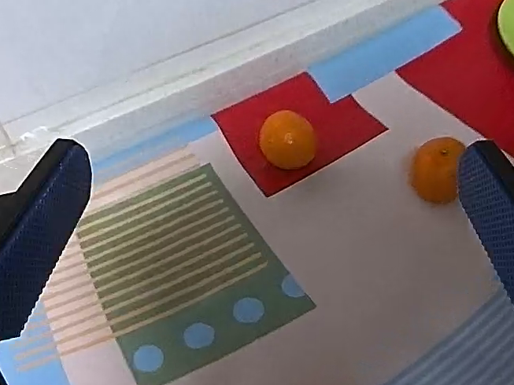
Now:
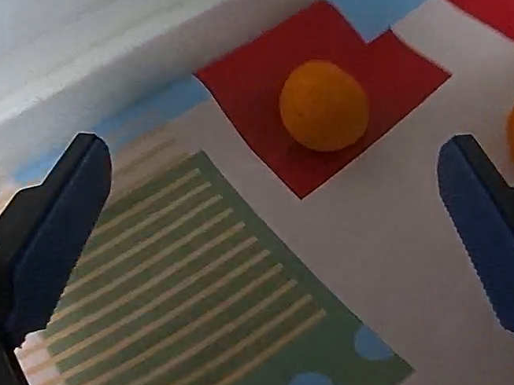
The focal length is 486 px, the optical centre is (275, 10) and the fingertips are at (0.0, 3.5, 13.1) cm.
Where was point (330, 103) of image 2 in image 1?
[290, 139]
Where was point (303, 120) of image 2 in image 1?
[272, 148]
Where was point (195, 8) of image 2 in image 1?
[214, 71]
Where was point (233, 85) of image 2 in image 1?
[234, 123]
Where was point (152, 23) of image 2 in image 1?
[185, 80]
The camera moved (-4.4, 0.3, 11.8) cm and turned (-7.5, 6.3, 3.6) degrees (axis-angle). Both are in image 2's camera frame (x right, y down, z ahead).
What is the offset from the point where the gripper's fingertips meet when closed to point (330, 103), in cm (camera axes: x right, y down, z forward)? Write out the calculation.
Same point in image 1: (290, 139)
Lens distortion: small
With the camera's turn undone = (290, 139) rotated by (7.5, -6.3, -3.6) degrees = (243, 73)
Disparity in x = 243 - 330 = -87 px
Pixels from centre = 243 - 275 = -32 px
Depth = (focal length · move right - pixels from centre · move ahead) / disparity = (486 · (-4.4) - (-32) · 11.8) / (-87) = (-2138.4 - (-377.6)) / (-87) = -1760.8 / (-87) = 20.2 cm
Right of the camera = (x - centre x) · depth / focal length = (330 - 275) · 20.2 / 486 = 2.3 cm
Down from the camera = (y - centre y) · depth / focal length = (103 - 10) · 20.2 / 486 = 3.9 cm
From the fingertips = (right, down, depth) - fingertips = (2.3, 3.9, 20.2) - (0.0, 3.5, 13.1) = (2.3, 0.4, 7.1) cm
Between the fingers? no
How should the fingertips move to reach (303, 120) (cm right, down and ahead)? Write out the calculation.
Same point in image 1: (272, 148)
Lens distortion: small
With the camera's turn undone = (272, 148) rotated by (7.5, -6.3, -3.6) degrees = (226, 83)
Disparity in x = 226 - 303 = -77 px
Pixels from centre = 226 - 275 = -49 px
Depth = (focal length · move right - pixels from centre · move ahead) / disparity = (486 · (-4.4) - (-49) · 11.8) / (-77) = (-2138.4 - (-578.2)) / (-77) = -1560.2 / (-77) = 20.3 cm
Right of the camera = (x - centre x) · depth / focal length = (303 - 275) · 20.3 / 486 = 1.2 cm
Down from the camera = (y - centre y) · depth / focal length = (120 - 10) · 20.3 / 486 = 4.6 cm
From the fingertips = (right, down, depth) - fingertips = (1.2, 4.6, 20.3) - (0.0, 3.5, 13.1) = (1.2, 1.1, 7.2) cm
Between the fingers? no
